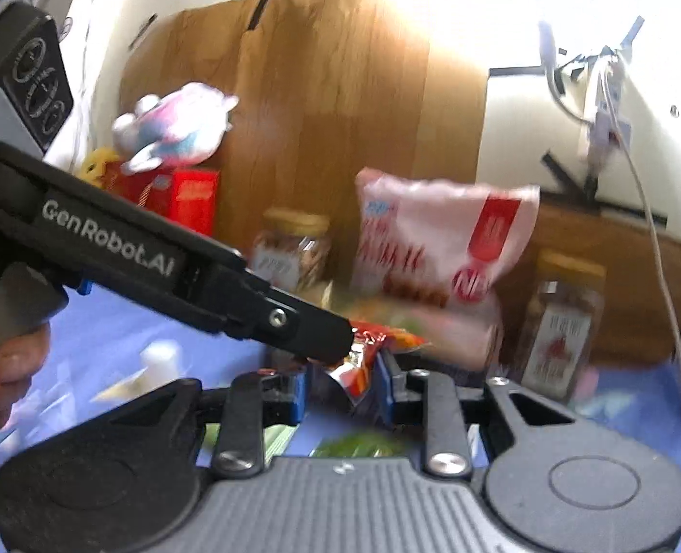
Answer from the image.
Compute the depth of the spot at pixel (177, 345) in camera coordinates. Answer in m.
That's 0.367 meters.
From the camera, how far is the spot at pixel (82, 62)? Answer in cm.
It's 60.8 centimeters away.
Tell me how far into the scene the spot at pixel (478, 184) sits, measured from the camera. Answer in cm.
Depth: 45.4 centimeters.
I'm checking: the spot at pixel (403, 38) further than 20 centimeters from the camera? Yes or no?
yes
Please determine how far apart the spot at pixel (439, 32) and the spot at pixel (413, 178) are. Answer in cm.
Close to 22.9 centimeters.
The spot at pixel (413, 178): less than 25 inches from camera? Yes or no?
yes
